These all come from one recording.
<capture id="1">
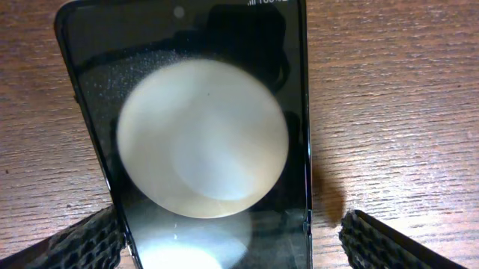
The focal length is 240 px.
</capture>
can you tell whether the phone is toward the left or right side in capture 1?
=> left
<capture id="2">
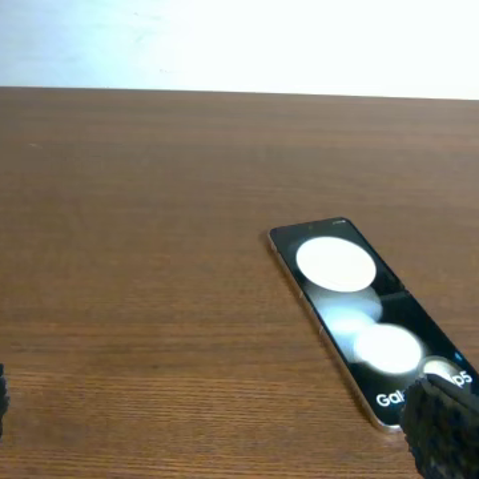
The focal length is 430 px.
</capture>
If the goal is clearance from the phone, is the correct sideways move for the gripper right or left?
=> left
